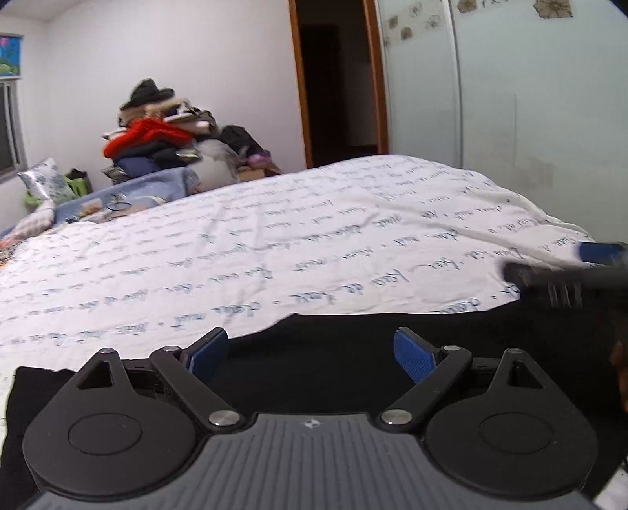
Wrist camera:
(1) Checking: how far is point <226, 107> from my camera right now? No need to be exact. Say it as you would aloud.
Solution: two hundred forty centimetres
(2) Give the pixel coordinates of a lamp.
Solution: not in the image
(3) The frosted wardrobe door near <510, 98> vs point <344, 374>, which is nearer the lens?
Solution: point <344, 374>
